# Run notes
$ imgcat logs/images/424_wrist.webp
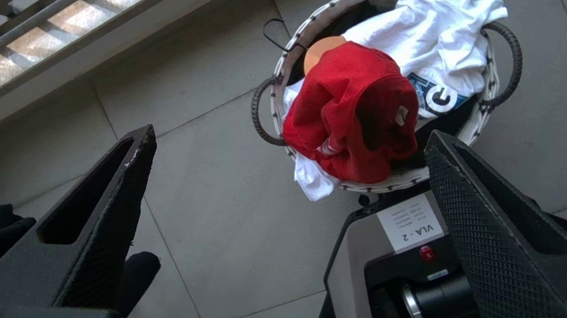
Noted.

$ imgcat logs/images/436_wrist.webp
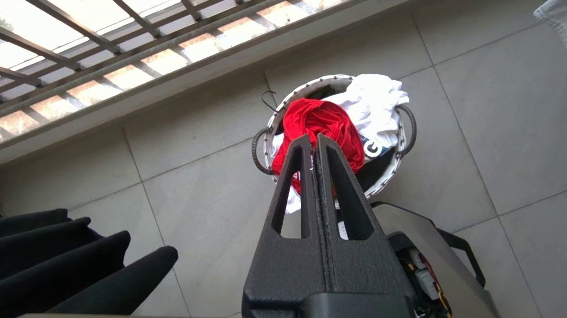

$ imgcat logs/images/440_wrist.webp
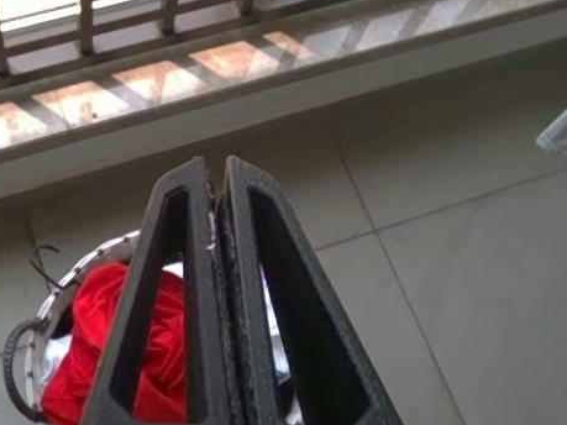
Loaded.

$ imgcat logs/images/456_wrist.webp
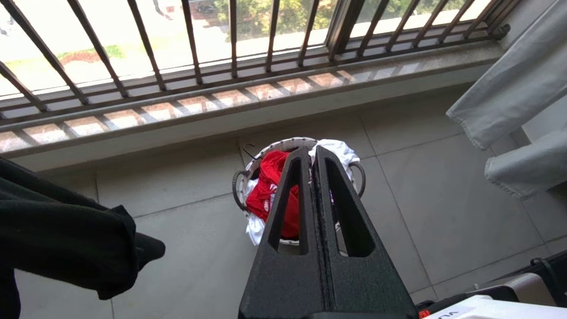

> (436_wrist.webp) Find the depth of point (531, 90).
Roughly 45.8 in.
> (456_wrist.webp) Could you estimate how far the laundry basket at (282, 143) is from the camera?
Close to 46.1 in.
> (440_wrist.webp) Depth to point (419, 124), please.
Estimated at 65.1 in.
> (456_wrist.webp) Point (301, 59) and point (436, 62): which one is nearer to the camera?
The nearer one is point (301, 59).
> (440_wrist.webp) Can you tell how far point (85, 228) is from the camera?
It's about 55.9 in away.
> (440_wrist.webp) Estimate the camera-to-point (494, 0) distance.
Around 59.6 in.
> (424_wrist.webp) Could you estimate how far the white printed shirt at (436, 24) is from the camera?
Close to 25.7 in.
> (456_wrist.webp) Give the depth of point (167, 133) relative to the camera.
The depth is 50.6 in.
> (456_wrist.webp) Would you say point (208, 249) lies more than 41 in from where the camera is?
yes
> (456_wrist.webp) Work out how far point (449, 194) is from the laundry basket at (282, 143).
Just about 34.7 in.
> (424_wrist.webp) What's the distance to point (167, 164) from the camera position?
Somewhere near 44.1 in.
